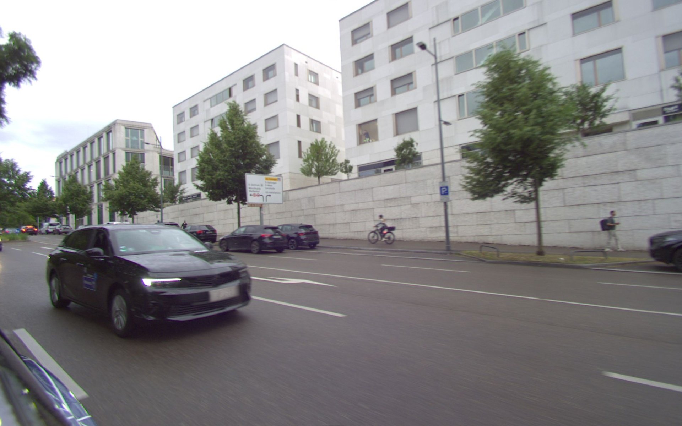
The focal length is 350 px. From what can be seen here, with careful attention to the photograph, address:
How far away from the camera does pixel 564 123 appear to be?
11.8m

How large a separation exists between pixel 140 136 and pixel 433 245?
2238 inches

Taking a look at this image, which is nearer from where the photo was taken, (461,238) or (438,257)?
(438,257)

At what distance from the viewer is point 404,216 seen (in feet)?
78.0

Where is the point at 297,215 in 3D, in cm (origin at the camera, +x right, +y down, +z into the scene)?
(-326, 32, 3035)

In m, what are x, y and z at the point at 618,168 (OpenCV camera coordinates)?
(13.32, -1.96, 16.65)

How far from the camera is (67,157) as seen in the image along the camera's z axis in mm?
75175

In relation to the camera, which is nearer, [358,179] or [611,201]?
[611,201]

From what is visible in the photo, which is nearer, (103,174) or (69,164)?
(103,174)

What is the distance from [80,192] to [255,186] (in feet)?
128

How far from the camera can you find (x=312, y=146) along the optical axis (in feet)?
137

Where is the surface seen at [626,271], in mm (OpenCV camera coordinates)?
(8694, 1737, 10611)

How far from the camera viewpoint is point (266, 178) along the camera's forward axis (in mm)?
24921

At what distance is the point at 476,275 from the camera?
992 cm

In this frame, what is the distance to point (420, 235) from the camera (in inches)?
907

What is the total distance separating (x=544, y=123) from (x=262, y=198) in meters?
17.4

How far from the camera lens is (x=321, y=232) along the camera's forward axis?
2838cm

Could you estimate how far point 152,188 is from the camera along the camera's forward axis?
3773cm

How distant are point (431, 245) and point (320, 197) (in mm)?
10112

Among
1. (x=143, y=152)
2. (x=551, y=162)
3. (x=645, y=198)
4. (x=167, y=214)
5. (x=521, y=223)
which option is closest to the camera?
(x=551, y=162)

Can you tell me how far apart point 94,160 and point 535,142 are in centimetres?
7477

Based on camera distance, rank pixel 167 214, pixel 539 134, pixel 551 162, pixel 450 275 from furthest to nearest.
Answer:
pixel 167 214 > pixel 551 162 > pixel 539 134 > pixel 450 275

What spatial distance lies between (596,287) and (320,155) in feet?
96.5
